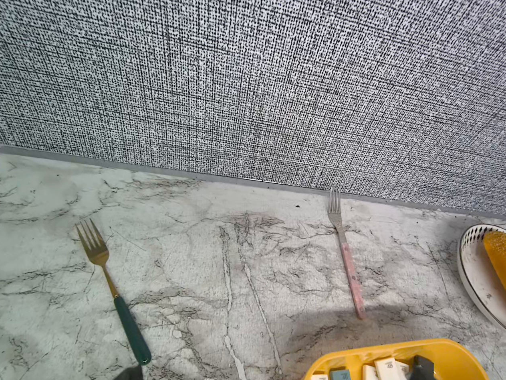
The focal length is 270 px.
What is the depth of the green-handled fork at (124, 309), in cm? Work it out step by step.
Physical span ≈ 19.8 cm
Edges: (83, 222), (149, 362)
Apparent span = √((149 - 83)² + (362 - 222)²) = 155 px
Distance = focal length · physical span / apparent span = 270 · 19.8 / 155 = 34.5 cm
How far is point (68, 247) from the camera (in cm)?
34.5
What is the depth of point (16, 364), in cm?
27.7
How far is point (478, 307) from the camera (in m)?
0.416
